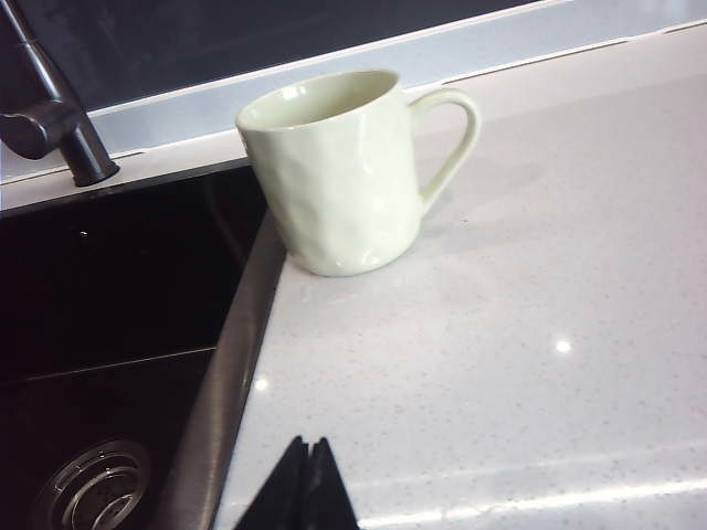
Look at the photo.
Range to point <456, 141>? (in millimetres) 409 millimetres.
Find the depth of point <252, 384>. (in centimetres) 23.2 centimetres.
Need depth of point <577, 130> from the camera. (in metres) 0.376 metres.
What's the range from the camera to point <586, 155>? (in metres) 0.341 metres.
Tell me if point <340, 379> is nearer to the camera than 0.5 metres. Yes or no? Yes.
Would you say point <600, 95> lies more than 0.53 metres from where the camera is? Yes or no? No.
